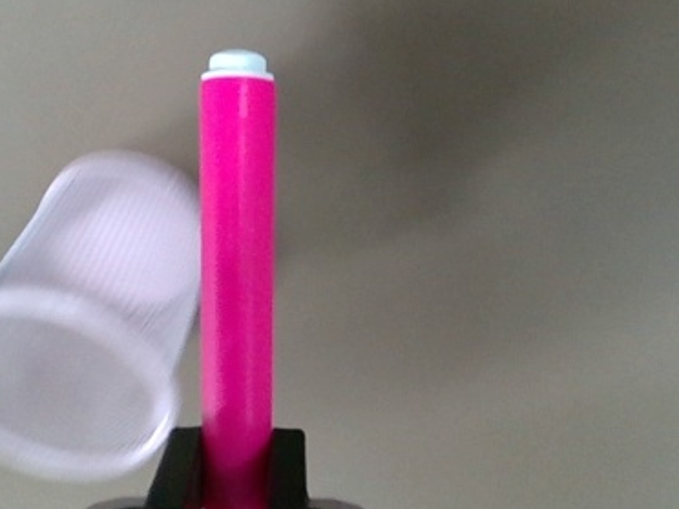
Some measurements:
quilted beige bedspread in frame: No.
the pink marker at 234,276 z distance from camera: 0.134 m.
